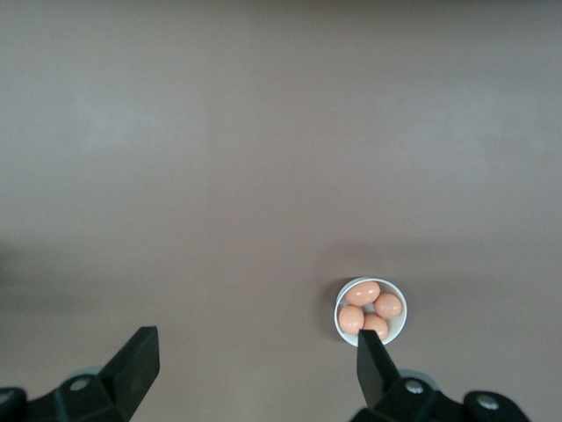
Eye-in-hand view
The point at column 109, row 75 has a depth from the camera of five hundred twenty-nine millimetres.
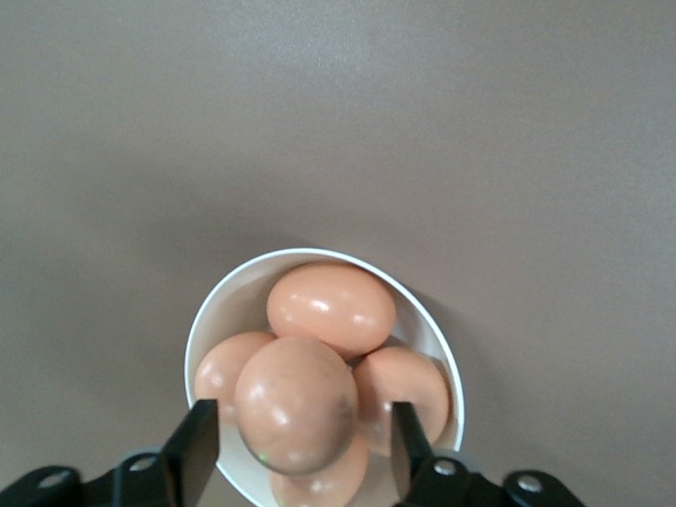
The point at column 612, row 232 has a depth from the camera of one hundred seventy-nine millimetres.
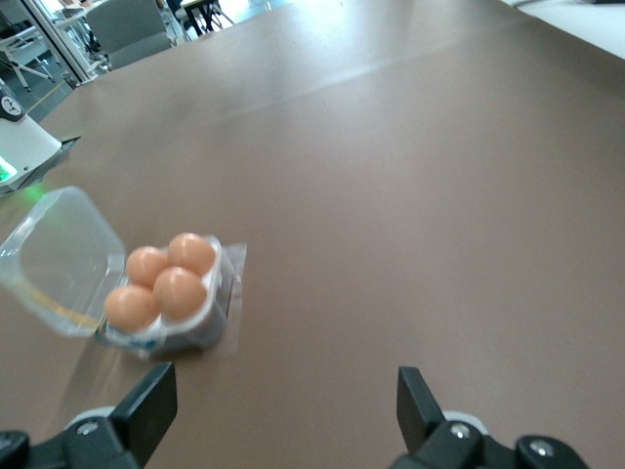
The point at column 207, row 441 has a depth from the camera of two hundred fifty-seven millimetres.
